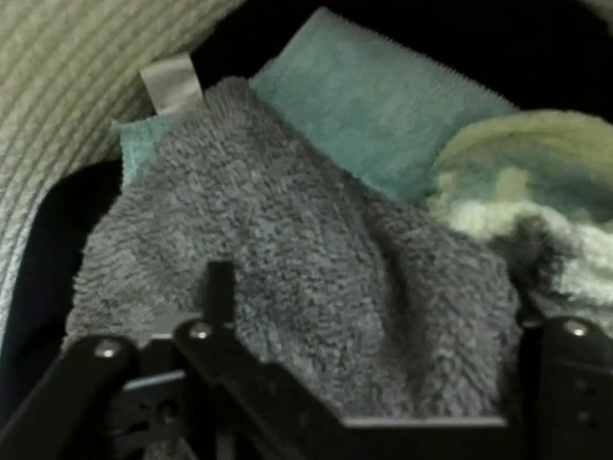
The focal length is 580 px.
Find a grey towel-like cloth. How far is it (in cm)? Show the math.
Position in the image: (378, 300)
Endpoints: (117, 201), (516, 307)
Size in the image = sqrt((516 - 117)^2 + (307 - 201)^2) = 413 px
Real size ≈ 12.0 cm
Depth = focal length * real size / size in the image = 580 * 12.0 / 413 = 16.9 cm
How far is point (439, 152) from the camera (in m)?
0.199
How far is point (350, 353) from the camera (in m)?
0.154
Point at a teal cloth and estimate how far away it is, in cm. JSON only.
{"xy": [378, 105], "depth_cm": 20.2}
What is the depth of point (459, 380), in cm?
13.2
